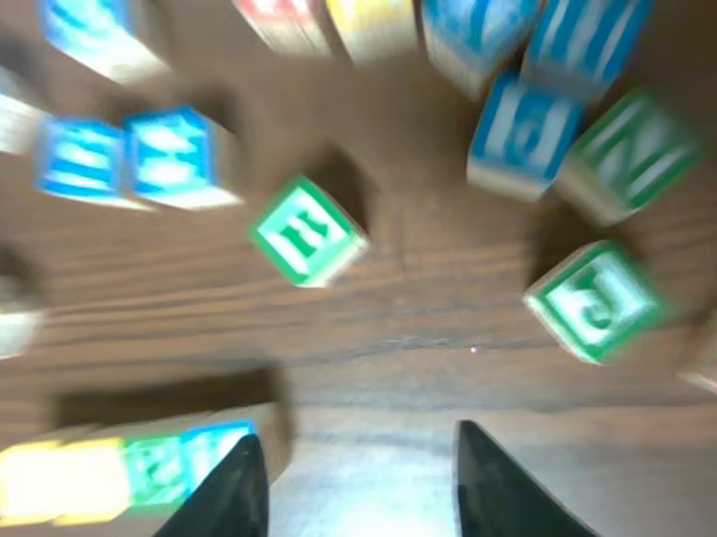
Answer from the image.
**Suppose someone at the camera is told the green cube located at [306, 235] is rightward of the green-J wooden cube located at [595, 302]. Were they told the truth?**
no

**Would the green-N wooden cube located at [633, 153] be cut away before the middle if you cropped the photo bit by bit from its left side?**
no

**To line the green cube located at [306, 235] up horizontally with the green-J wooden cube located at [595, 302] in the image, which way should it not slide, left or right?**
left

